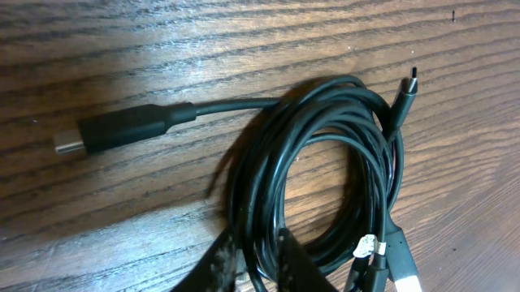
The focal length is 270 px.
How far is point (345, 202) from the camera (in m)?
0.158
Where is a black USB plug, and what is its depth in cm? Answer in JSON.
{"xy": [106, 133], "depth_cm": 7.8}
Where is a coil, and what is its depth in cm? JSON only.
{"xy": [326, 162], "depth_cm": 14.2}
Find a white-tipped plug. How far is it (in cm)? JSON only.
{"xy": [406, 275], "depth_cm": 13.2}
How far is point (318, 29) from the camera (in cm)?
11.9
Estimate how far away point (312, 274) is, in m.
0.061
